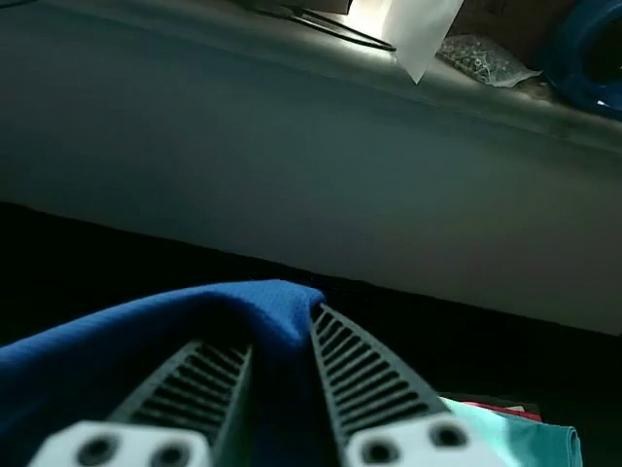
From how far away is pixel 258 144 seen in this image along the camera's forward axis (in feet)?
1.51

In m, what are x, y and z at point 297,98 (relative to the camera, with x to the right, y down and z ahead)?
(-0.022, -0.128, 0.414)

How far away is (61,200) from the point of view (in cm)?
55.7

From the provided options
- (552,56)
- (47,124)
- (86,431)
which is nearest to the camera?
(86,431)

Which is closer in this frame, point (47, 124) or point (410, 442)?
point (410, 442)

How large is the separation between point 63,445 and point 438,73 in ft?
1.13

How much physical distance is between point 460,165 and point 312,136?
0.15 metres

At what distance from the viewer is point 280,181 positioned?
0.50 m

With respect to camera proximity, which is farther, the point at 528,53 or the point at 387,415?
the point at 528,53

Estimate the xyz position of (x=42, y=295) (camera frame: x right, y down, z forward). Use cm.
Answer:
(-36.9, 8.1, 58.3)

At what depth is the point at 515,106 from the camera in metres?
0.36

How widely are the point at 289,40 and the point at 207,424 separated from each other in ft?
1.10

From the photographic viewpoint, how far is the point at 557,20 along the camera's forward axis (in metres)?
0.35

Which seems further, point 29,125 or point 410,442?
point 29,125

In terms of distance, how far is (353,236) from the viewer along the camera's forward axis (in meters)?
0.55

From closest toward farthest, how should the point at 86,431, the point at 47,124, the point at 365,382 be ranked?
the point at 86,431 < the point at 365,382 < the point at 47,124

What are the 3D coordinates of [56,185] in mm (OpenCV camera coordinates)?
(-322, -59, 537)

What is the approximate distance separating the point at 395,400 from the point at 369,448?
0.052 ft

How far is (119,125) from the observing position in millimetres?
462

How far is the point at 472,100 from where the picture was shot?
0.35 metres

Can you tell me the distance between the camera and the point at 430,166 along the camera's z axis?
45.7 cm

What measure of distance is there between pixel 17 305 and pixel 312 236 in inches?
15.36

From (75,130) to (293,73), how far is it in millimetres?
253
